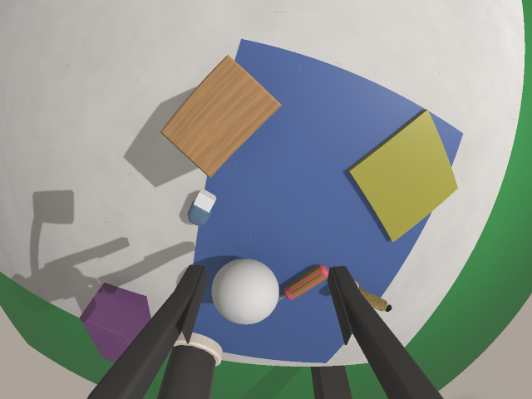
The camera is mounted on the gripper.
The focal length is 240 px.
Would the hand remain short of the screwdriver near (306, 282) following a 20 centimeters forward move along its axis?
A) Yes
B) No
B
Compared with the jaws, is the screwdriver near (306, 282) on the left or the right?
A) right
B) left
A
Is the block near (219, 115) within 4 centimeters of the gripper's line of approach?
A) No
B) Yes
A
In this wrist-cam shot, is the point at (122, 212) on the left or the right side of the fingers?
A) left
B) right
A
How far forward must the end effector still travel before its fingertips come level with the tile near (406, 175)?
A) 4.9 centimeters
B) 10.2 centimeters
B
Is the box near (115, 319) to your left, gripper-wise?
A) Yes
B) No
A
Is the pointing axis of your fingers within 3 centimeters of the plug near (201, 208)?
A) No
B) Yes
A
